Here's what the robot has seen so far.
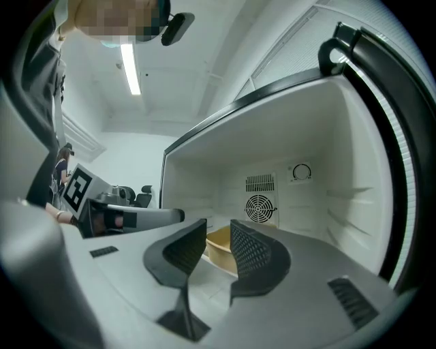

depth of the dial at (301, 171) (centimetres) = 22.2
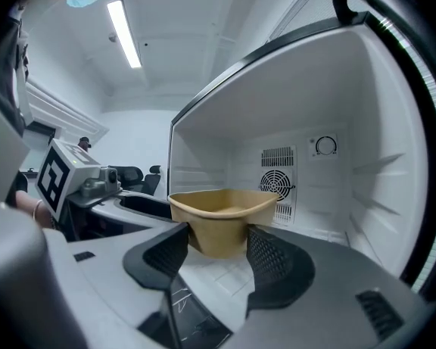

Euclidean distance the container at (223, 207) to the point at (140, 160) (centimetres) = 269.2
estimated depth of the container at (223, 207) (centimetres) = 17.5
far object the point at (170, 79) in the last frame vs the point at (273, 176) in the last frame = point at (170, 79) in the last frame
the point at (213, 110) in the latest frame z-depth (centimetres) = 19.3
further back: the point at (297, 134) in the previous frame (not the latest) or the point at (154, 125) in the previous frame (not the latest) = point at (154, 125) in the previous frame (not the latest)
